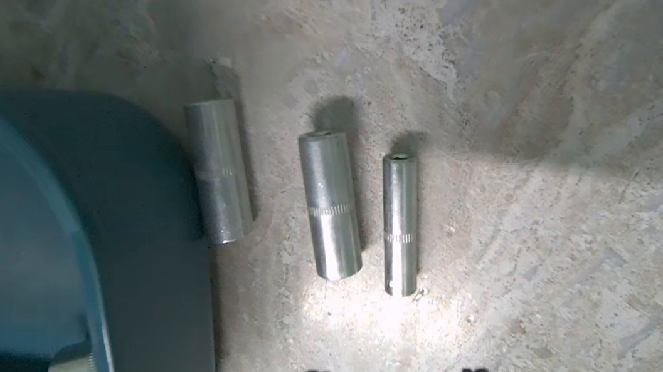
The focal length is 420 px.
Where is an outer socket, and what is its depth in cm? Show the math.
Position in the image: (322, 145)
Opposite edges: (321, 131), (342, 278)
Apparent size = √((342 - 321)² + (278 - 131)²) = 148 px
True size ≈ 4.8 cm
Depth = focal length × true size / apparent size = 420 × 4.8 / 148 = 13.6 cm
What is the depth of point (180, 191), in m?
0.142
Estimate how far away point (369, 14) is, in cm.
14.0
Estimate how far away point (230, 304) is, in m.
0.169
